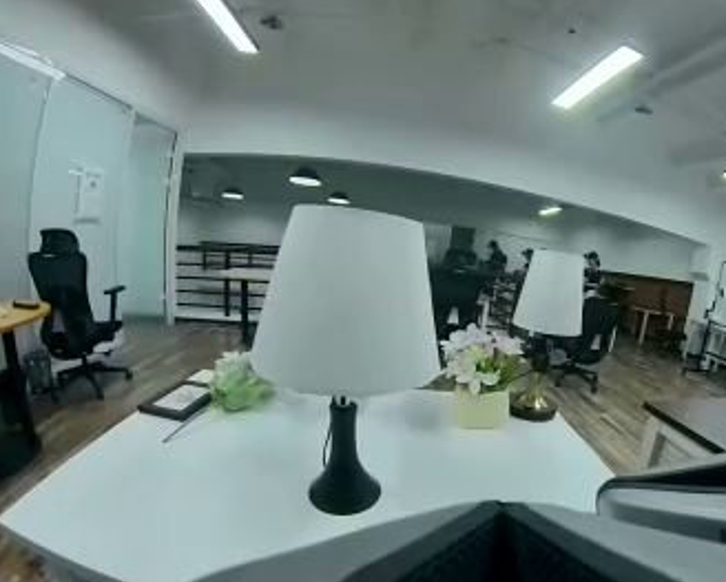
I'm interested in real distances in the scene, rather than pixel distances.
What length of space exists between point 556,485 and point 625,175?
15.545ft

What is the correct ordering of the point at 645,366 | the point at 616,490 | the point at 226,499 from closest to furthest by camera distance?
the point at 616,490 < the point at 226,499 < the point at 645,366

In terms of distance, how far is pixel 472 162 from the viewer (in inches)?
147.82

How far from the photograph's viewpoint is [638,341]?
4.169m

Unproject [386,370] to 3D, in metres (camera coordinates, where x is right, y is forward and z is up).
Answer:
(0.019, 0.309, -0.073)

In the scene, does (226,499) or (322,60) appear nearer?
(226,499)

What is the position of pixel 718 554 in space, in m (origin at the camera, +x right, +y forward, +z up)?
(0.071, 0.030, -0.058)

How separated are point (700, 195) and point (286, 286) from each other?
19.541ft

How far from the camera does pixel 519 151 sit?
3.630 m

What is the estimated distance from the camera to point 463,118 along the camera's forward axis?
362.8 centimetres

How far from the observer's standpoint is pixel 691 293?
11.899 feet

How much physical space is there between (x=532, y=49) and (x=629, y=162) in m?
2.106

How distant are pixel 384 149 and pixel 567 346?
2973 millimetres

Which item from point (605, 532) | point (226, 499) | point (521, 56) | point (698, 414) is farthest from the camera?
point (521, 56)

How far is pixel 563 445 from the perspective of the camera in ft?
1.665

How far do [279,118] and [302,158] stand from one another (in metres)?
0.521

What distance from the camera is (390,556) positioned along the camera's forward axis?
0.066 m

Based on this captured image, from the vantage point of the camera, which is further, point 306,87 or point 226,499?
point 306,87

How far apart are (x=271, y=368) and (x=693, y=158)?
5510 millimetres

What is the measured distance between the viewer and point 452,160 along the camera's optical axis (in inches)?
149.19

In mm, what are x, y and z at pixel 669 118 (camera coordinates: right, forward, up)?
(3264, 2613, 2234)

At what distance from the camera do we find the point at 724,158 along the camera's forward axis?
8.585 feet

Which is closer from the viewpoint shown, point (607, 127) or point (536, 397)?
point (536, 397)
